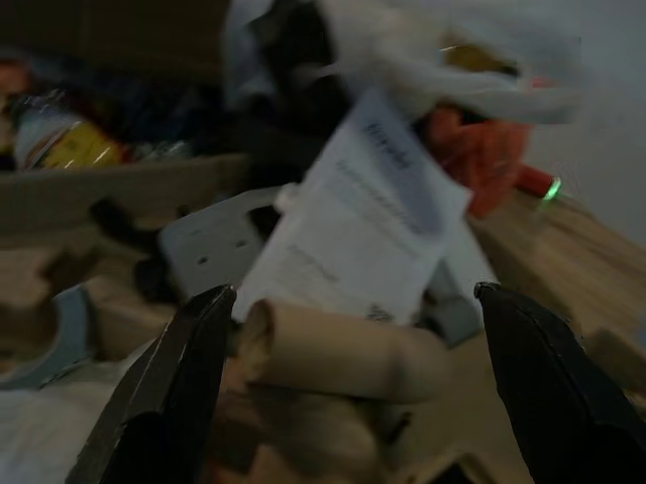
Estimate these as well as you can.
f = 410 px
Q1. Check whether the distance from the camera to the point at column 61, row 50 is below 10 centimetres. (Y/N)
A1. N

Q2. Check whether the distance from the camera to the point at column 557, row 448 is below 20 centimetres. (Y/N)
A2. Y

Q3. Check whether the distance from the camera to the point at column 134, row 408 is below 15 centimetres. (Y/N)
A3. Y

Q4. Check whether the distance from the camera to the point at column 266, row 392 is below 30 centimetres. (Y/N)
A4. Y

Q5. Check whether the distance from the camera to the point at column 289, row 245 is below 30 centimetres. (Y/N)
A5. Y

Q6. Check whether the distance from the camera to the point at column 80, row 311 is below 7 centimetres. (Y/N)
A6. N

